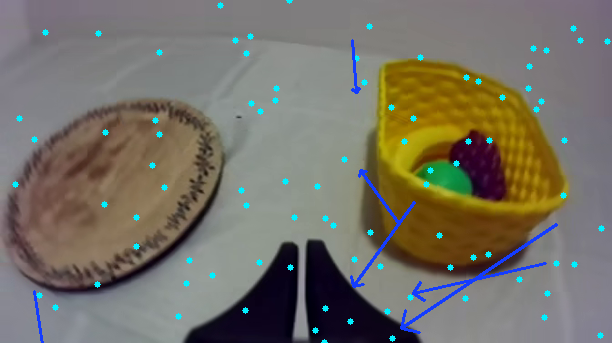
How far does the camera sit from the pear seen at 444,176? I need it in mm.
310mm
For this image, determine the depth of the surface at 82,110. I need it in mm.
460mm
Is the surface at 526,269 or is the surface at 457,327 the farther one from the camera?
The surface at 526,269
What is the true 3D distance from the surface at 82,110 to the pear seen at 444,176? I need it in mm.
515mm
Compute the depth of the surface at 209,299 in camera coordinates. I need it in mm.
271mm
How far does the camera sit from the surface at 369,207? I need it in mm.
351mm
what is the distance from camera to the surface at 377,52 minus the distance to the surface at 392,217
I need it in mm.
307mm
